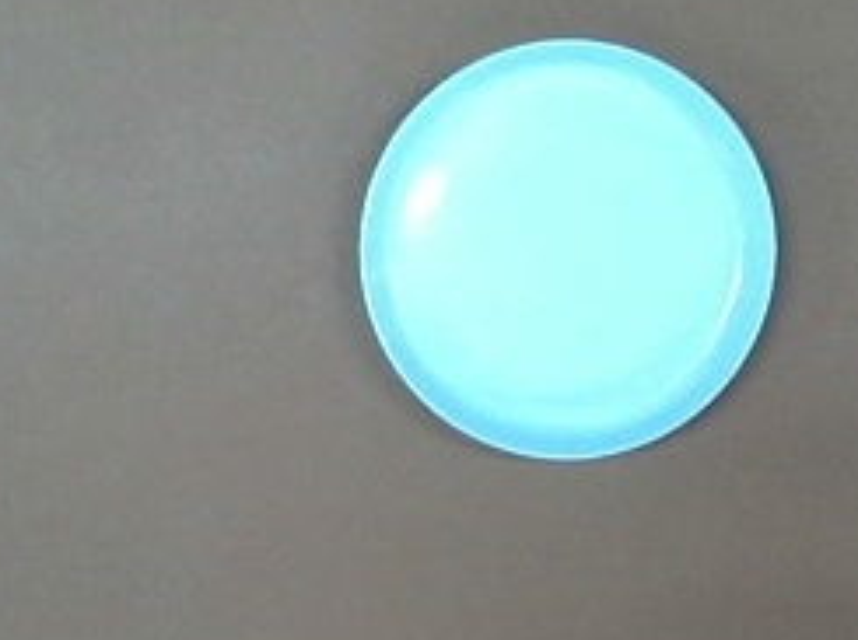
How wide does the light blue plate measure? Roughly 185 millimeters
